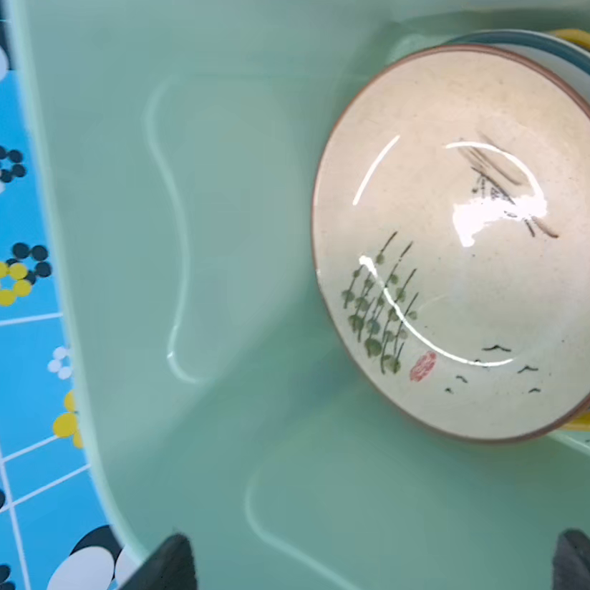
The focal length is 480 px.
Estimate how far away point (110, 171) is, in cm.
19.9
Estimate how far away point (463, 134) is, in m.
0.225
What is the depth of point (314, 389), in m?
0.298
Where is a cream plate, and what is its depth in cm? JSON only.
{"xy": [477, 220], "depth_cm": 23.5}
